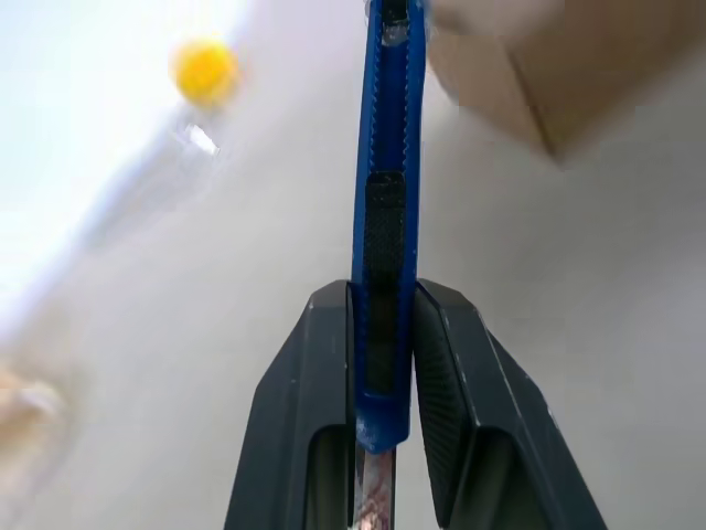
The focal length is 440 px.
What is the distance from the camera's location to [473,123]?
0.752ft

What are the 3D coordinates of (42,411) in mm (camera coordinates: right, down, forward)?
(-249, 116, 345)

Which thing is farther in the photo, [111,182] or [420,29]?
[111,182]

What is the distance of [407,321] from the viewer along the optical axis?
87 mm

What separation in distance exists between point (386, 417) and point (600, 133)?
0.490ft

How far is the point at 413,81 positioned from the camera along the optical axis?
9.8cm

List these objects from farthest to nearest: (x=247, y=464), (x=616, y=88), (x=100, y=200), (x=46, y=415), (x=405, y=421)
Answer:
(x=100, y=200)
(x=46, y=415)
(x=616, y=88)
(x=405, y=421)
(x=247, y=464)

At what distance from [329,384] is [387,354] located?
0.03m

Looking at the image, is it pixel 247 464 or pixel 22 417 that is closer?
pixel 247 464

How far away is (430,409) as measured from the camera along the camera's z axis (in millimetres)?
75

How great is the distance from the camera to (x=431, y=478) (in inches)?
2.99

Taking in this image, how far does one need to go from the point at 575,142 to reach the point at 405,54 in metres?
0.11

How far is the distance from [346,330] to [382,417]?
0.03 meters

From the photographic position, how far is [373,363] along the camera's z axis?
0.283 feet

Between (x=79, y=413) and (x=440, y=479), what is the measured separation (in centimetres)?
33.6

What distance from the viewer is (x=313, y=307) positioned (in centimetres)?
8.0

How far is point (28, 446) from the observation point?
0.33 m

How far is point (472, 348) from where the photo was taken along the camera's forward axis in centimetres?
6.8

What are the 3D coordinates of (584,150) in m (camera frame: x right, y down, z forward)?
(0.095, -0.048, 0.177)

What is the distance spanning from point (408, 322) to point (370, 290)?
0.033 ft

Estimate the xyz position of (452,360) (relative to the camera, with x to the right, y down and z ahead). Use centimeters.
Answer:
(1.5, 1.4, 6.6)

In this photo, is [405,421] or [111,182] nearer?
[405,421]

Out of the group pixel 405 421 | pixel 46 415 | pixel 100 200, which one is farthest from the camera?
pixel 100 200
